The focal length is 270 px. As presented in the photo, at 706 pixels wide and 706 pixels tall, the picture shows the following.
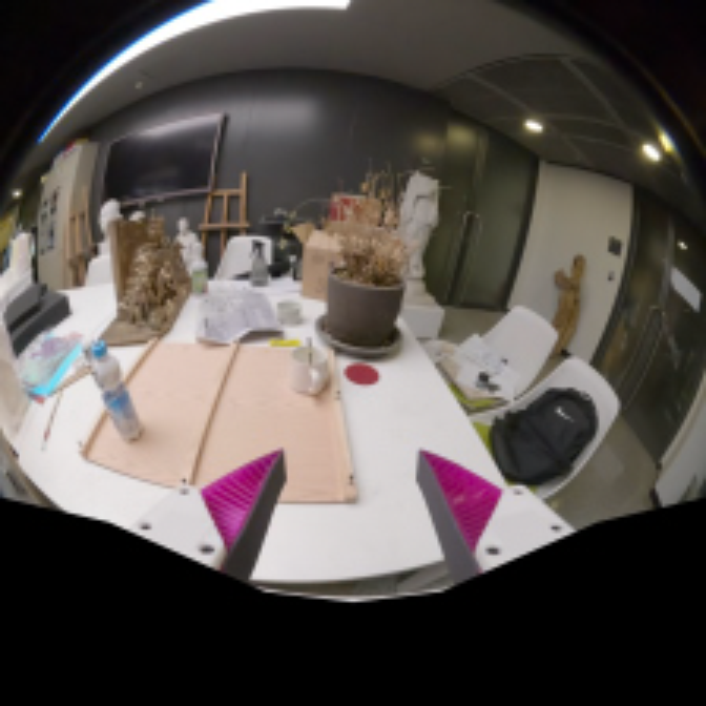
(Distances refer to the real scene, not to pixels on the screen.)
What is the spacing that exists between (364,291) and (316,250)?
0.429 m

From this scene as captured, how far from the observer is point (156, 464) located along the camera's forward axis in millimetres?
367

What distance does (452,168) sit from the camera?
2.535m

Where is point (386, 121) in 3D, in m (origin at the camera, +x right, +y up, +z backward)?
(0.320, 2.347, -2.038)

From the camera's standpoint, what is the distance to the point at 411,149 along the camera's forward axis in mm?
2259

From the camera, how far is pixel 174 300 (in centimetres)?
83.0

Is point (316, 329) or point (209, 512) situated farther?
point (316, 329)

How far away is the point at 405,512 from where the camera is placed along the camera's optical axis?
39.4 centimetres

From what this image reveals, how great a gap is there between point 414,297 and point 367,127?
184.8cm

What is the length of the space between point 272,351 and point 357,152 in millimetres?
2448

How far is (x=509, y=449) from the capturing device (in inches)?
33.51

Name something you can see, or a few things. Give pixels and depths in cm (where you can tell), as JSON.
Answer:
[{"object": "small clear vessel", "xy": [313, 370]}, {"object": "brown flowerpot", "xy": [367, 310], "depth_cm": 72.0}, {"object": "light wooden board", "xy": [165, 411], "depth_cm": 48.0}, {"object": "white table", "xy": [379, 505], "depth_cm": 40.2}, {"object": "dark bag", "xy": [543, 439], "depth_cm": 76.6}, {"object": "cardboard box", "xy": [323, 266]}]

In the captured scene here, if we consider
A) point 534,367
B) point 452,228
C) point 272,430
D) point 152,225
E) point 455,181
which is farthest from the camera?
point 452,228

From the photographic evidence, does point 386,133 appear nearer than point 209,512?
No

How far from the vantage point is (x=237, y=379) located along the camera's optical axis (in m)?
0.616

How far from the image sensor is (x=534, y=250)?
3219 mm

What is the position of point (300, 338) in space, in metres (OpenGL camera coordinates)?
(-0.163, 0.038, -0.822)

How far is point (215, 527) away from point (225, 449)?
0.434m
